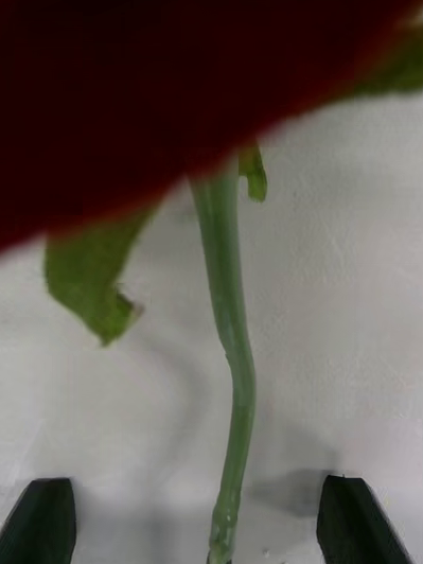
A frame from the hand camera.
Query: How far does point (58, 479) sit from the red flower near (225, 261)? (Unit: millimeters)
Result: 67 millimeters.
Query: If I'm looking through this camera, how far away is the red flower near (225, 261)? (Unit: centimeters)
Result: 8.6 centimeters.
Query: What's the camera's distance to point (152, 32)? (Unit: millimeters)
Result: 74 millimeters.
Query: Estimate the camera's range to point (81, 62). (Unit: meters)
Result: 0.074 meters.
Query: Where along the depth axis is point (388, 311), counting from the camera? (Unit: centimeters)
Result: 9.4 centimeters.
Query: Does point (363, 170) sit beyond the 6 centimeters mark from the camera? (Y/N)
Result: Y.
